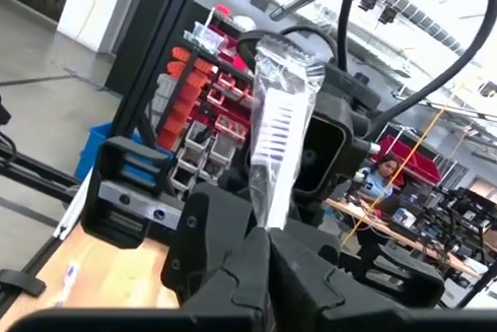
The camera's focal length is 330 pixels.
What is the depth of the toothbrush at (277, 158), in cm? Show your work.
Real span ≈ 1.8 cm
Opposite edges: (251, 153), (298, 163)
Span in the image = √((298 − 251)² + (163 − 153)²) = 48 px
Distance from the camera = focal length × real span / span in the image = 330 × 1.8 / 48 = 12.4 cm
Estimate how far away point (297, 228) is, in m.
0.171
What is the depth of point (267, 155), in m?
0.120
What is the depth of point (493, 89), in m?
4.354
